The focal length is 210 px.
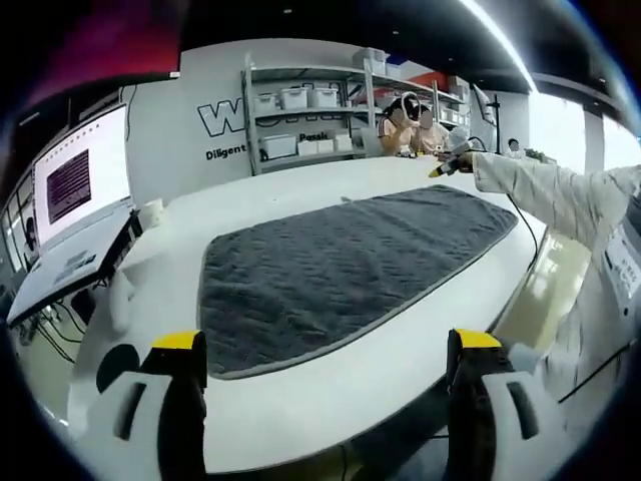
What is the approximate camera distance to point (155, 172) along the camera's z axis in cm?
194.6

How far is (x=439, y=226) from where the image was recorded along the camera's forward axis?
1.223 ft

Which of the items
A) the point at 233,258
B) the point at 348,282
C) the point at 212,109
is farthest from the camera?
the point at 212,109

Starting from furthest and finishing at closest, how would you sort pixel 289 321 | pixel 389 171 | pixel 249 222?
pixel 389 171 > pixel 249 222 > pixel 289 321

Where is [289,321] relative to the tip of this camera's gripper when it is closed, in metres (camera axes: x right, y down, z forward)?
(-0.034, 0.035, 0.087)

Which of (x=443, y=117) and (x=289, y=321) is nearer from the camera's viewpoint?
(x=289, y=321)

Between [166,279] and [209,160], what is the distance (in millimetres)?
2586

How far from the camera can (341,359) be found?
0.171 meters

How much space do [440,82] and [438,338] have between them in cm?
556.5

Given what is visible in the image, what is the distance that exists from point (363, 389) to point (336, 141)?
288.9 centimetres

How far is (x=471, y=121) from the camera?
3.431 m

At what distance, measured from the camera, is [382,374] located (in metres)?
0.151

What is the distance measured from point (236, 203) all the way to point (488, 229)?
705mm

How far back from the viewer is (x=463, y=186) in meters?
0.652

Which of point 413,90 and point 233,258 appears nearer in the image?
point 233,258

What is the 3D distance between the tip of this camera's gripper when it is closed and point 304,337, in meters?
0.083

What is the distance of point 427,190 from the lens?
58.6 centimetres

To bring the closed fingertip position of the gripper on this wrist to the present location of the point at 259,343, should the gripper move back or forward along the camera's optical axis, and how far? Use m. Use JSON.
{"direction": "forward", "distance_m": 0.061}

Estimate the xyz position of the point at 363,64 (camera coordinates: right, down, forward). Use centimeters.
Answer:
(53.4, -241.0, 212.8)

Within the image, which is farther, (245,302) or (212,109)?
(212,109)

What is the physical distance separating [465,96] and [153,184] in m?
6.093

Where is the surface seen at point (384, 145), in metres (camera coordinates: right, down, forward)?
(0.515, -0.811, 1.643)

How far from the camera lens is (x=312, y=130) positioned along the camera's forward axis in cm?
278.3

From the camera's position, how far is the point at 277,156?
236.3cm

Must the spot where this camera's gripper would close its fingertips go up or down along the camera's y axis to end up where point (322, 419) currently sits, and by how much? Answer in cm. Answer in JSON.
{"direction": "down", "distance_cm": 8.6}

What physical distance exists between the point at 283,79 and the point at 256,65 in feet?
1.471

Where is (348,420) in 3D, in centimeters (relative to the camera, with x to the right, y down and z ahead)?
(1.8, 13.6, 11.6)
